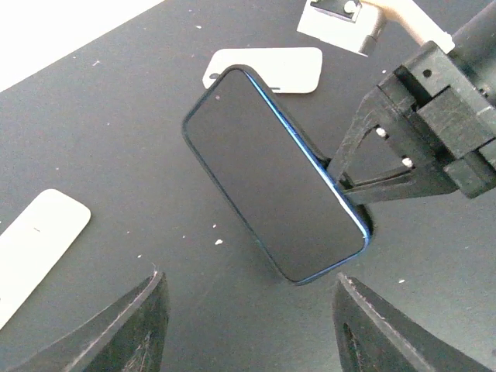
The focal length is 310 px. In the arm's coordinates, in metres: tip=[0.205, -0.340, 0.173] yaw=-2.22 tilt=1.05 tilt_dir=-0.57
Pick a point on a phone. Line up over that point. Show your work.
Phone: at (252, 149)
Where the gripper would land: (282, 352)
Offset right in the image ~ -0.008 m
Offset up in the image ~ 0.110 m
Image right, in the arm's axes = (cos(yaw), sin(yaw)) = (cos(-2.22), sin(-2.22)) = (-0.605, -0.797)
Image up, in the arm's axes = (-sin(yaw), cos(yaw)) = (0.797, -0.605)
Move = offset right * image right + offset up * image up = -0.008 * (-0.605, -0.797) + 0.110 * (0.797, -0.605) = (0.093, -0.060) m
Target = tip + move = (0.205, -0.340) + (0.093, -0.060) = (0.298, -0.400) m
Length of the move = sqrt(0.093**2 + (-0.060)**2) = 0.111 m
Lined up before moving (within 0.02 m)? 0.111 >= 0.02, so no
